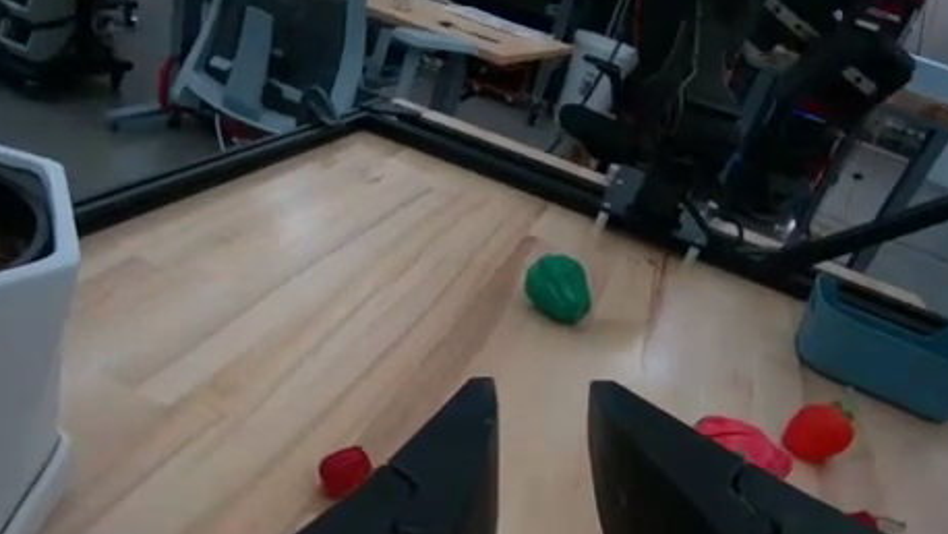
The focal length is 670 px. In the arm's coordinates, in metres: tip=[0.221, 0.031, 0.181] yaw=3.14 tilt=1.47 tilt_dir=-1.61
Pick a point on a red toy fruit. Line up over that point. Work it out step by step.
Red toy fruit: at (816, 437)
Going straight down, the gripper lands: below the picture
Error right in the picture ≈ 0.281 m
Error up in the picture ≈ 0.285 m
Picture right, in the arm's axes = (cos(yaw), sin(yaw)) = (cos(3.14), sin(3.14)) = (-1.000, 0.002)
Picture up, in the arm's axes = (-sin(yaw), cos(yaw)) = (-0.002, -1.000)
Move = error right · picture right + error up · picture up = 0.281 · (-1.000, 0.002) + 0.285 · (-0.002, -1.000) = (-0.282, -0.284) m
Goal = tip + move = (0.221, 0.031) + (-0.282, -0.284) = (-0.061, -0.253) m
Distance to move = √((-0.282)² + (-0.284)²) = 0.400 m
Lined up before moving (within 0.02 m)? 0.400 ≥ 0.02, so no
